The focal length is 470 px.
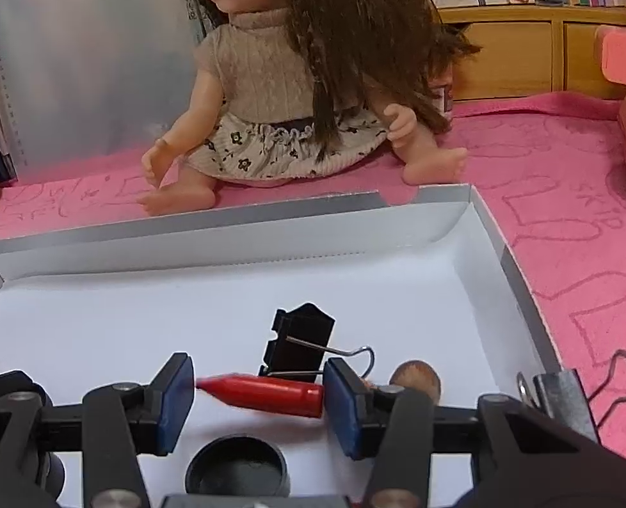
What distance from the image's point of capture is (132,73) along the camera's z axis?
0.394m

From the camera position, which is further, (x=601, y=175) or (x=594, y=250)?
(x=601, y=175)

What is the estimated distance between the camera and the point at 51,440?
81mm

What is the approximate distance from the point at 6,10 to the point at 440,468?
516mm

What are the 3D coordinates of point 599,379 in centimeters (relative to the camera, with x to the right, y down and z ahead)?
(11.8, 5.0, 16.5)

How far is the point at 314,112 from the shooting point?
316 mm

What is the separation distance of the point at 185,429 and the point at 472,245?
15.0cm

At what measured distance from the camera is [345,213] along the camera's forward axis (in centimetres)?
23.7

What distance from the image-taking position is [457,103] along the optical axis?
397 millimetres

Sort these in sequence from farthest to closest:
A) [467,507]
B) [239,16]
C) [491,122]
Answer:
[491,122] > [239,16] > [467,507]

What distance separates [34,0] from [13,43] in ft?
0.167

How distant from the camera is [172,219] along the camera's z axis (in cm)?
24.8

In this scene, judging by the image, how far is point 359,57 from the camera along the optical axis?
0.280m

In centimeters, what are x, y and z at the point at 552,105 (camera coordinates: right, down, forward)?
(21.6, -12.9, 37.2)

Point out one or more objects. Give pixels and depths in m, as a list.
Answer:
- black round cap (236, 469): 0.147 m
- silver binder clip (564, 397): 0.123 m
- shallow grey box lid (507, 260): 0.183 m
- red crayon (264, 395): 0.134 m
- black binder clip (296, 340): 0.168 m

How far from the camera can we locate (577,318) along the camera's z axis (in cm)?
19.3

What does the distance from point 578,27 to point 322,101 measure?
0.849ft

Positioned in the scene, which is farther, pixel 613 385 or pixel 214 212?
pixel 214 212
